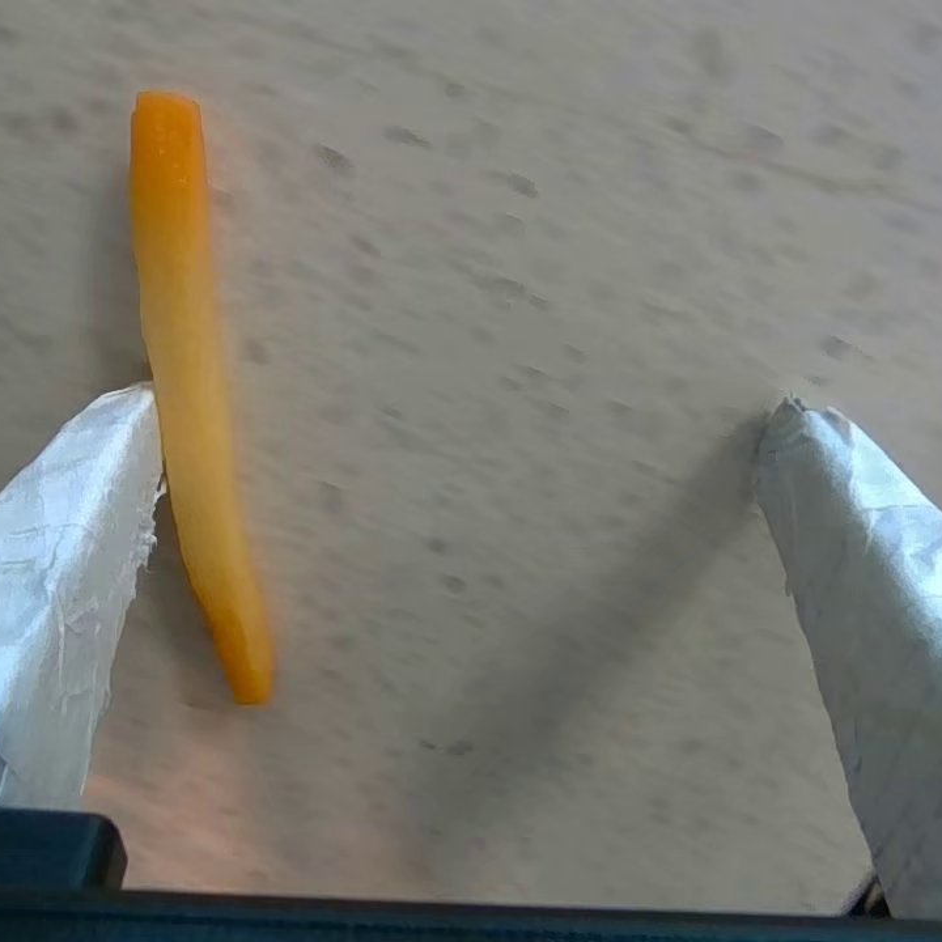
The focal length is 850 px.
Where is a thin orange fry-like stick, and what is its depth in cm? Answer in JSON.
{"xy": [168, 145], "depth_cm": 10.3}
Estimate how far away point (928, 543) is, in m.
0.089
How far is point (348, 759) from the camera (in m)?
0.147
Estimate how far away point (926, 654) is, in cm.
8.1
